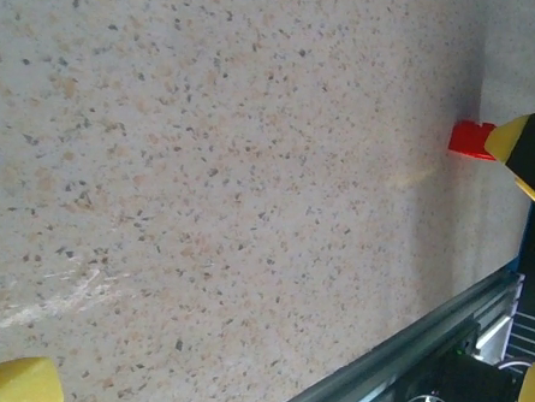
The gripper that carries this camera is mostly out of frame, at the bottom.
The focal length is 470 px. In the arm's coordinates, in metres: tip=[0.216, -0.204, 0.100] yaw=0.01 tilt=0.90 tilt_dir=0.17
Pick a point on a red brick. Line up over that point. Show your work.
Red brick: pixel (470, 137)
Going straight down, the gripper lands at: (67, 260)
Gap right in the picture ≈ 0.312 m
Gap up in the picture ≈ -0.006 m (as if seen from straight overhead; perspective puts the point's pixel above the landing spot)
Picture right, in the arm's axes = (cos(yaw), sin(yaw)) = (cos(0.01), sin(0.01)) = (1.000, 0.010)
Picture up, in the arm's axes = (-sin(yaw), cos(yaw)) = (-0.010, 1.000)
Move = gap right · picture right + gap up · picture up = 0.312 · (1.000, 0.010) + (-0.006) · (-0.010, 1.000) = (0.312, -0.003) m
Target = tip + move = (0.216, -0.204) + (0.312, -0.003) = (0.528, -0.207) m
Length of the move = √(0.312² + (-0.003)²) = 0.312 m
Lined up before moving (within 0.02 m)? 0.312 ≥ 0.02, so no
